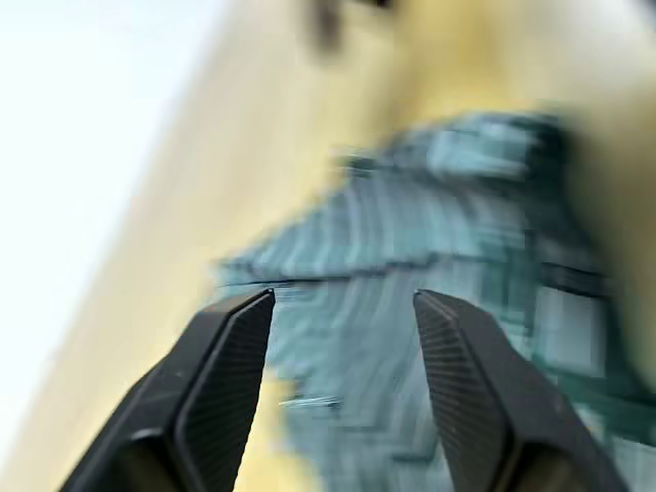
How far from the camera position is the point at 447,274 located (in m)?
0.201

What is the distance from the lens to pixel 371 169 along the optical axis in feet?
0.918

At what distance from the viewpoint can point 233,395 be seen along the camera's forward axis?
0.069 m

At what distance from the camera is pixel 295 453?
214 millimetres

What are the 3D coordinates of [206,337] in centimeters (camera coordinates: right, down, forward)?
(-2.7, 1.6, 6.7)

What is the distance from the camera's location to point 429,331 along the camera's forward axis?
8.5 cm

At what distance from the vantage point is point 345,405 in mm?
209

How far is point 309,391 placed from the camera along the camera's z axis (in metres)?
0.229

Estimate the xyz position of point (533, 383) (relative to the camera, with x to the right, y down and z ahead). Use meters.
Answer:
(0.037, 0.022, 0.057)

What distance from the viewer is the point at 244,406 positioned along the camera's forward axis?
0.075m

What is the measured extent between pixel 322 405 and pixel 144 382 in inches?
7.08

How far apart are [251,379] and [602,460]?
7.1 centimetres

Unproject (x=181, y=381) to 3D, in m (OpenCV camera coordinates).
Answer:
(-0.028, 0.022, 0.057)

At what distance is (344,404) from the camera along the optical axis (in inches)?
8.28
